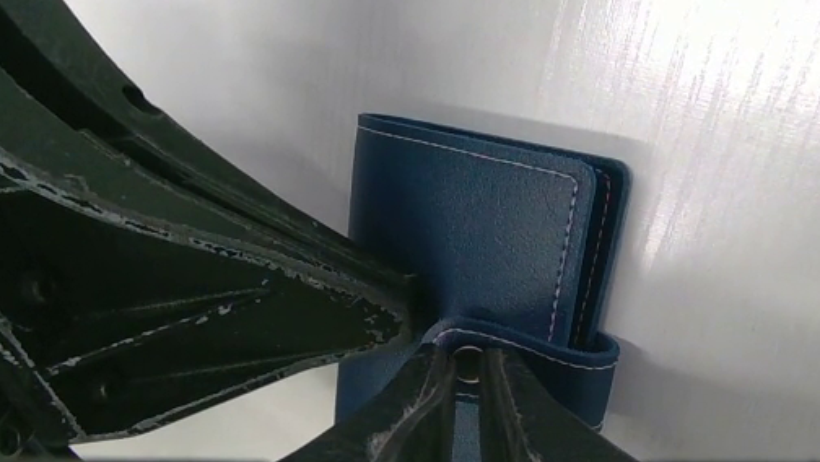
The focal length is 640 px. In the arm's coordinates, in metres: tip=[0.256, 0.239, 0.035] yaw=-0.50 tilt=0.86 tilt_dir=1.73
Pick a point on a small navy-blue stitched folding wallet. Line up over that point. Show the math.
Small navy-blue stitched folding wallet: pixel (505, 225)
Where the gripper would land: (476, 353)
Error right in the image ≈ 0.002 m
Error up in the image ≈ 0.030 m
Image right, in the arm's axes = (cos(yaw), sin(yaw)) = (cos(-0.50), sin(-0.50)) = (0.878, -0.479)
Image up, in the arm's axes = (-sin(yaw), cos(yaw)) = (0.479, 0.878)
Move = error right × image right + error up × image up = 0.002 × (0.878, -0.479) + 0.030 × (0.479, 0.878) = (0.016, 0.025) m
New position = tip + move = (0.256, 0.239) + (0.016, 0.025) = (0.272, 0.264) m
Distance to move = √(0.016² + 0.025²) = 0.030 m
Lined up before moving (within 0.02 m)? 0.030 ≥ 0.02, so no
